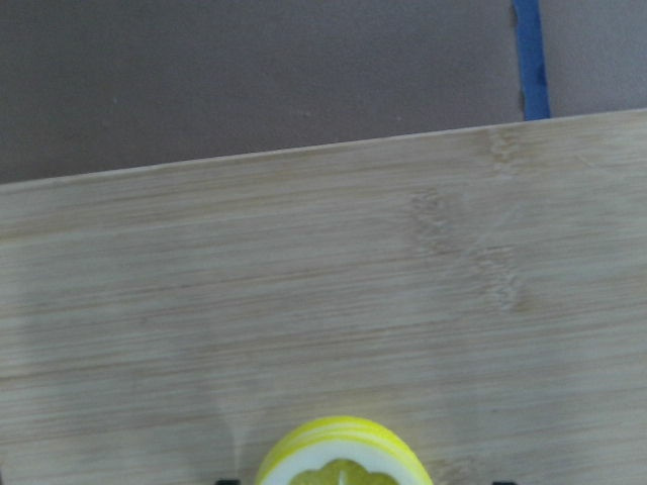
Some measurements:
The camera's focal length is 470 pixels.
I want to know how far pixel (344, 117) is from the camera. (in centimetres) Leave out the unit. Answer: 18.3
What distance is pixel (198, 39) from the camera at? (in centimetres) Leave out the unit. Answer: 18.3
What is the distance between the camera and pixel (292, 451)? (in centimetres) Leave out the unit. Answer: 14.7
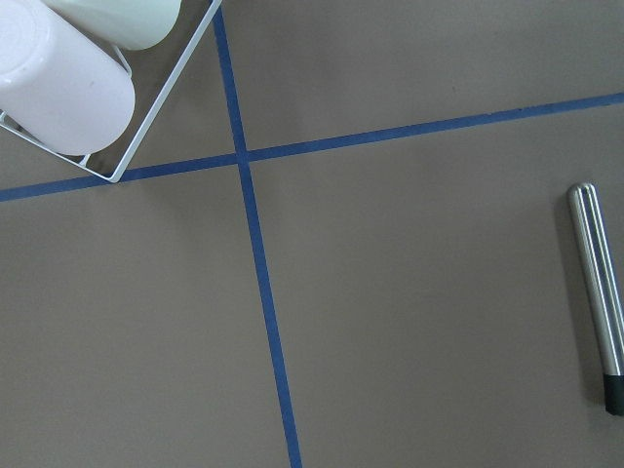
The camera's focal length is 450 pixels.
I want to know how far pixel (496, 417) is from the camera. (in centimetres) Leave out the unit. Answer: 40.4
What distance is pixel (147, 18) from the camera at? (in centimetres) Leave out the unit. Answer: 29.9
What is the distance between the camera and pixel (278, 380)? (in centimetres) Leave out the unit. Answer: 39.1
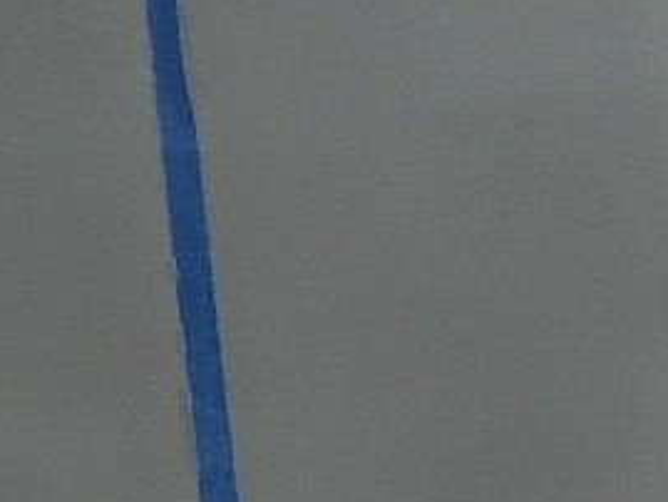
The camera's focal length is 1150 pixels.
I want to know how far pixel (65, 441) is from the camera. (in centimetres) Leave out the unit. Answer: 29.0
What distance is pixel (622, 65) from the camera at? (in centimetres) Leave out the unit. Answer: 29.5
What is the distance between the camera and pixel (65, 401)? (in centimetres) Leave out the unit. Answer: 29.0
